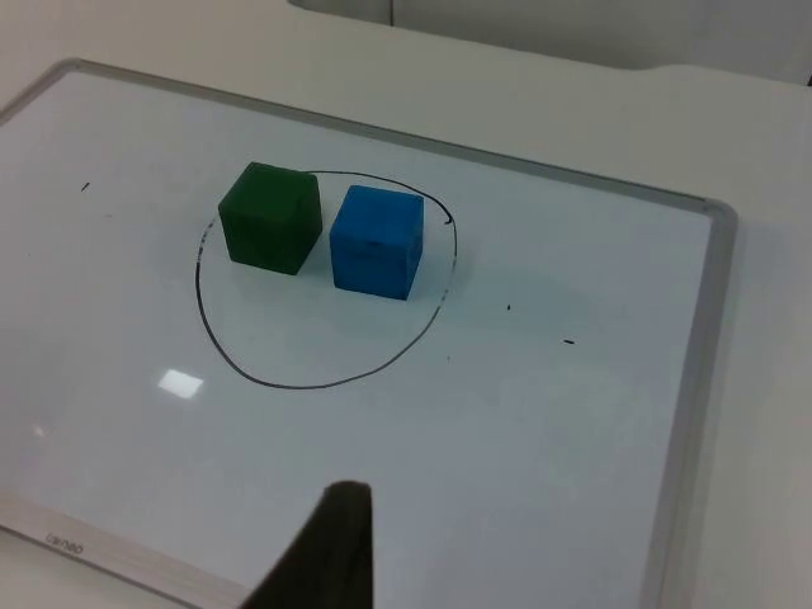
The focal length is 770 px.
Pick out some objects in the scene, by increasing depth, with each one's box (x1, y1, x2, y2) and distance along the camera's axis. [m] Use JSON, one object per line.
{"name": "whiteboard", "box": [0, 62, 736, 609], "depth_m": 0.443}
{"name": "blue cube", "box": [330, 185, 424, 299], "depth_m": 0.468}
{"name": "green cube", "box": [218, 162, 322, 275], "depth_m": 0.479}

